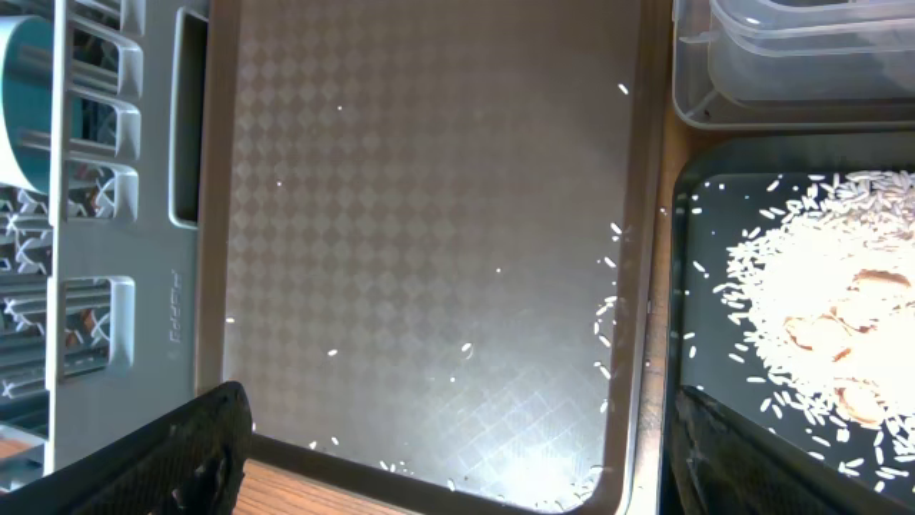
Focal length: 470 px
How far sideways must you move the gripper to be aligned with the light blue bowl at <23, 29>? No need to be exact. Tell me briefly.

26 cm to the left, more or less.

Quick one: in the hand's frame, is the light blue bowl at <23, 29> up or down from the tool line, and how far? No need to be exact. Tell me briefly.

8 cm up relative to the gripper axis.

tcp to the light blue bowl at <23, 29> along the approach axis, how far
No need to be exact. Tell me briefly.

About 24 cm.

